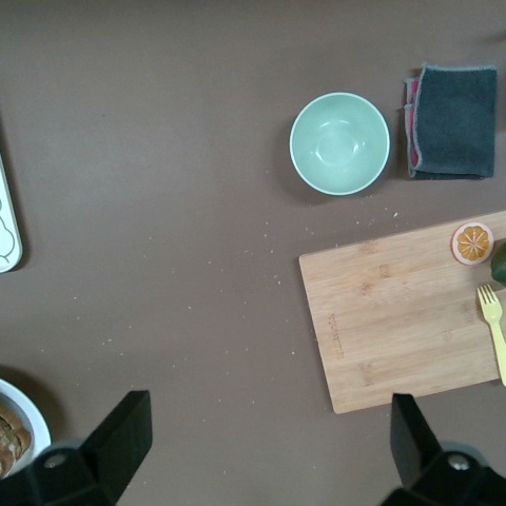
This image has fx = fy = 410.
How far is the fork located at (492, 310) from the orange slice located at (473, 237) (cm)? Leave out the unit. 10.4
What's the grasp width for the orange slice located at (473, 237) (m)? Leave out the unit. 0.057
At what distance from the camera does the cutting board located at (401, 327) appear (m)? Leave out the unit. 0.568
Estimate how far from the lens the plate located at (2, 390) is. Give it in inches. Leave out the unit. 22.3
